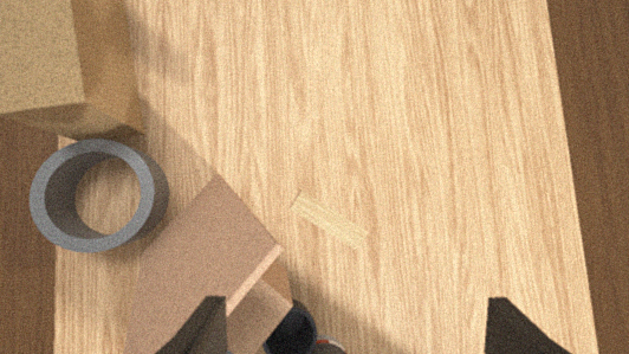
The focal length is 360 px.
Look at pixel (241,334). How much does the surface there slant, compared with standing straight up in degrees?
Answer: about 90°
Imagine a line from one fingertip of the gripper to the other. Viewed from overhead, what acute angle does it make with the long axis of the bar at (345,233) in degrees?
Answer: about 31°
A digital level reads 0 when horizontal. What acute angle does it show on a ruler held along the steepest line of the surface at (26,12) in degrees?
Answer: about 0°
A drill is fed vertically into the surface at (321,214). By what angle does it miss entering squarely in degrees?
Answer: about 0°
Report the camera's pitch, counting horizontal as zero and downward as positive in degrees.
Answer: about 82°
